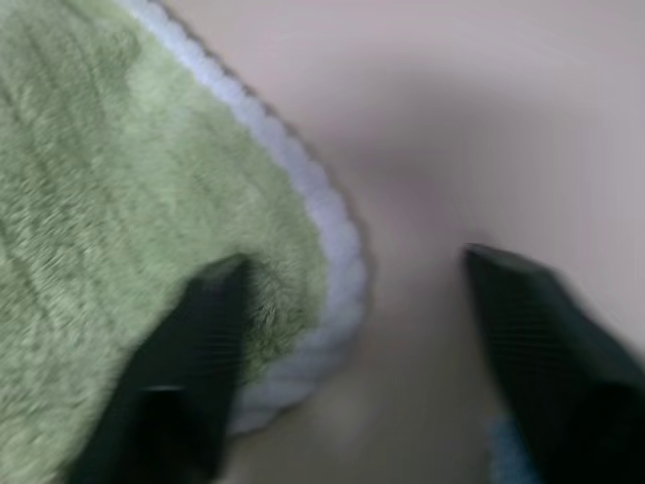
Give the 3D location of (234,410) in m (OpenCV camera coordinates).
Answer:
(-0.015, 0.031, 0.073)

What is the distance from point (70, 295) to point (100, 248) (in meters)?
0.013

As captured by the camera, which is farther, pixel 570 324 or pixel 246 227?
pixel 246 227

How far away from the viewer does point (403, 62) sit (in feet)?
0.378

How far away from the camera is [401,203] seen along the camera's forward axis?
0.097 meters

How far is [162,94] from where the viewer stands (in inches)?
4.36

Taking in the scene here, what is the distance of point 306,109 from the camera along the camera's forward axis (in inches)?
4.22

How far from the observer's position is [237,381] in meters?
0.076

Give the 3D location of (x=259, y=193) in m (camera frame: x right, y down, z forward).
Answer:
(-0.015, -0.012, 0.102)

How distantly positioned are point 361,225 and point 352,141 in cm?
2.4

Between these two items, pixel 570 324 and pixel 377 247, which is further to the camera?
pixel 377 247

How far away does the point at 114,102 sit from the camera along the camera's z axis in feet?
0.349

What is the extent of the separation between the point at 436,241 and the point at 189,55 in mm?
89

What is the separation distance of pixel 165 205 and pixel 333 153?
0.146 ft

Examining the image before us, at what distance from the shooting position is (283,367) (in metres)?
0.091

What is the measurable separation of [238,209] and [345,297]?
0.115ft

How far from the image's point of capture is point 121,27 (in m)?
0.113

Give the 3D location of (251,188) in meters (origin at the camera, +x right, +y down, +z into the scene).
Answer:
(-0.017, -0.014, 0.103)

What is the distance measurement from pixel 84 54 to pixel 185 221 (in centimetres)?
5.4

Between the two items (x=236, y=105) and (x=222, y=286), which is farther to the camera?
(x=236, y=105)

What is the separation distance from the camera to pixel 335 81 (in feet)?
0.366
